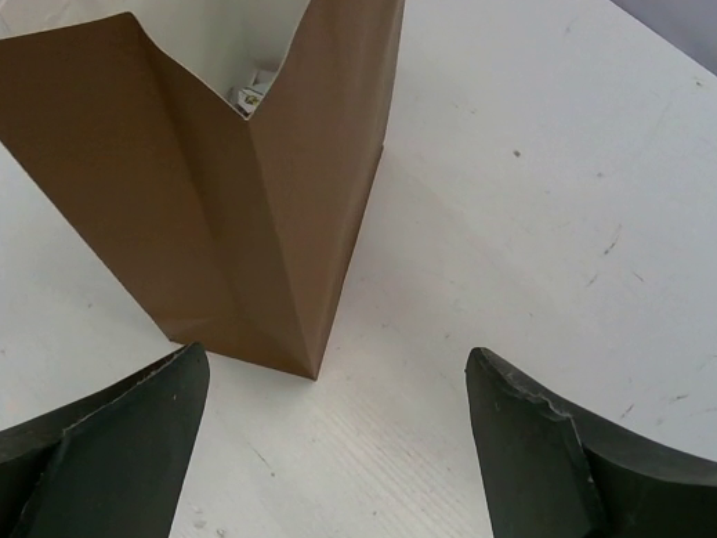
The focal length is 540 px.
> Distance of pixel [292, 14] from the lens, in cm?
Roughly 36.8 cm from the viewpoint.
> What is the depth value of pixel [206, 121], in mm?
It's about 161 mm away.
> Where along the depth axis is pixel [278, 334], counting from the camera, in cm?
Roughly 31.1 cm from the viewpoint.
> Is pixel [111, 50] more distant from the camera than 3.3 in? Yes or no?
yes
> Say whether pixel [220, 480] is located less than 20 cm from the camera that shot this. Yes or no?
no
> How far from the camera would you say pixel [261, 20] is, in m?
Estimated at 0.376 m.
